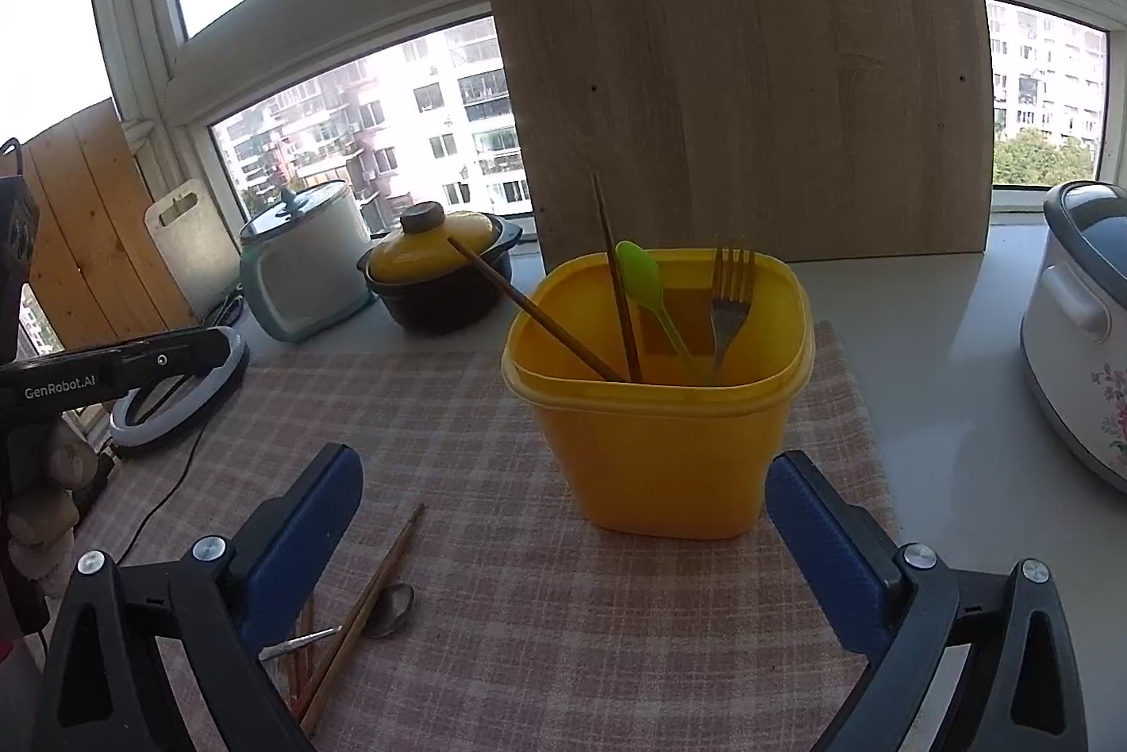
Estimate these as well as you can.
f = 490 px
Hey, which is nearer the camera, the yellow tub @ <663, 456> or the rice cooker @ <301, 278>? The yellow tub is in front.
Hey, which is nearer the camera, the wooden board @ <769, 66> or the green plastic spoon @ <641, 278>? The green plastic spoon is in front.
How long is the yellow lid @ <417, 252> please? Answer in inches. Roughly 5.6 inches.
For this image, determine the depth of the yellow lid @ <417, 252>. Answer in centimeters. It's 48.5 centimeters away.
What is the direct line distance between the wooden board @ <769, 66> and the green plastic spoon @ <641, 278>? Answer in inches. They're about 11.8 inches apart.
